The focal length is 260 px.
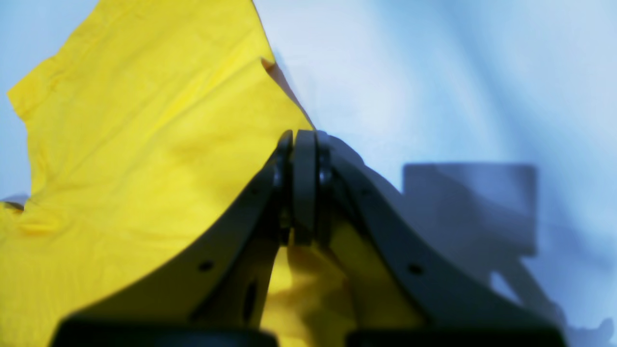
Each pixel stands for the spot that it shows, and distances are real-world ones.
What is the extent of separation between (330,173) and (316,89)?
5.1 centimetres

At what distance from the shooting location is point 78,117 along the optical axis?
17.5cm

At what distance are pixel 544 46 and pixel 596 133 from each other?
3.6 cm

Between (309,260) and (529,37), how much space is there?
0.395ft

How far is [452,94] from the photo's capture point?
105 millimetres

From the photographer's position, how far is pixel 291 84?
127mm

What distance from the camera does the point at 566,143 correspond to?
3.69 inches

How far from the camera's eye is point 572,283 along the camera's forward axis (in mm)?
95

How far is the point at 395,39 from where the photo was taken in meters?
0.11

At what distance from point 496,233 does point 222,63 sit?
0.15 meters

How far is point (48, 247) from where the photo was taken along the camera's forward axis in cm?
17.4

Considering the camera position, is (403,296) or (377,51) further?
(377,51)

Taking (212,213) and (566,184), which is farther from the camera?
(212,213)

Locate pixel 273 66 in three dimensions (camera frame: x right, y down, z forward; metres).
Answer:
(-0.017, -0.053, 0.129)

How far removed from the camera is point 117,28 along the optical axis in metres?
0.16

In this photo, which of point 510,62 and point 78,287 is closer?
point 510,62

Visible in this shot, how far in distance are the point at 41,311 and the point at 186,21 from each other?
0.22 meters

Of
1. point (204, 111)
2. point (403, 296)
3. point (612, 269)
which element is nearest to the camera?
point (403, 296)

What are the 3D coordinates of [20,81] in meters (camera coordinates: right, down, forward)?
(-0.218, -0.070, 0.195)

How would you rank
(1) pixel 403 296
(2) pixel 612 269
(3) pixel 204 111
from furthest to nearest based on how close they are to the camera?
(3) pixel 204 111, (2) pixel 612 269, (1) pixel 403 296

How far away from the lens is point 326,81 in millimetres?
121

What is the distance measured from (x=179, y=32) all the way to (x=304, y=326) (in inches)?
6.48

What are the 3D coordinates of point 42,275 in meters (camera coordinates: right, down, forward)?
(-0.182, 0.070, 0.177)
